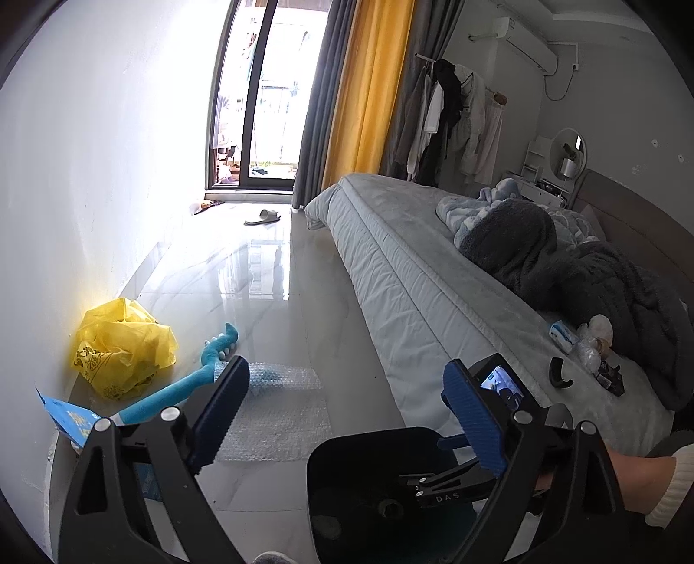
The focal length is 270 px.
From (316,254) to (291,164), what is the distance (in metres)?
1.15

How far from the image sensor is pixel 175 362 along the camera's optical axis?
25.34 inches

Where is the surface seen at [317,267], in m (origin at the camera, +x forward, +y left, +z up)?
(1.267, 0.133, 0.096)

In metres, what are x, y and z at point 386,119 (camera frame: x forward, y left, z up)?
(1.650, -0.302, 1.224)

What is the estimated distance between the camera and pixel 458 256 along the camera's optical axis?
1.722ft

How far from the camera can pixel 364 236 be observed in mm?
783

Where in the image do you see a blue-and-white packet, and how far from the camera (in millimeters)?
(562, 334), 313 millimeters

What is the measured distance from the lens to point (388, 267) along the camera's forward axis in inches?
24.44

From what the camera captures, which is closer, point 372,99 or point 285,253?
point 285,253

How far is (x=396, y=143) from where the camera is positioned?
1.71 m

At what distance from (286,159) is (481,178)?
1653mm

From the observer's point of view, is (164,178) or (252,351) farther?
(164,178)

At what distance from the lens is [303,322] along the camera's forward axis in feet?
3.07

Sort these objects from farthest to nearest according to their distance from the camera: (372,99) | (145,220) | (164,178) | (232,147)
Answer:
(232,147) → (372,99) → (164,178) → (145,220)

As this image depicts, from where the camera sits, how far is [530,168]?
6.662 feet

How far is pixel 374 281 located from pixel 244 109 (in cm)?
189.9

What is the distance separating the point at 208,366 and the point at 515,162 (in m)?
2.96

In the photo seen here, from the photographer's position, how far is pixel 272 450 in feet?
1.76

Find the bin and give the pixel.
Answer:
[347, 486]
